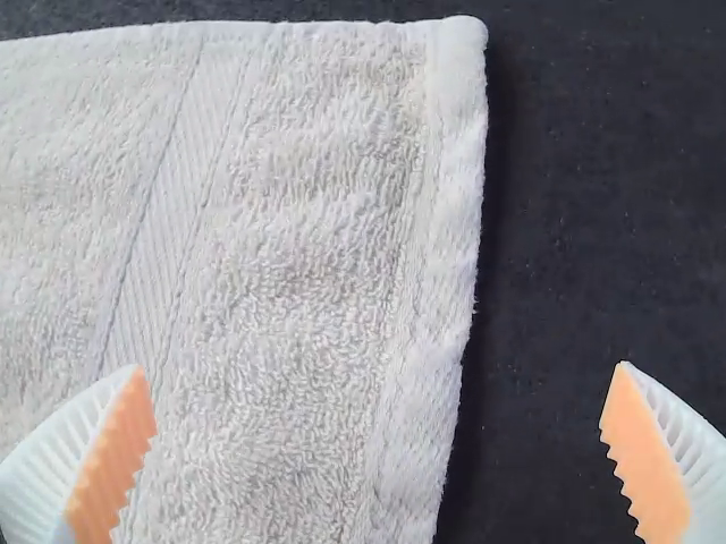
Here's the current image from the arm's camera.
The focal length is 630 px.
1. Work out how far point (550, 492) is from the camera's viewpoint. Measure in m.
It's roughly 0.126 m from the lens.
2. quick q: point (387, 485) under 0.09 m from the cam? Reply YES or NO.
NO
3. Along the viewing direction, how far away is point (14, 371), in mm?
It's 148 mm away.
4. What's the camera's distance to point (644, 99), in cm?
It's roughly 15.4 cm from the lens.
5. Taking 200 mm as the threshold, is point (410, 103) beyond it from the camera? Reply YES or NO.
NO
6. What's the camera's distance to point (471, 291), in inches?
About 5.6 in.
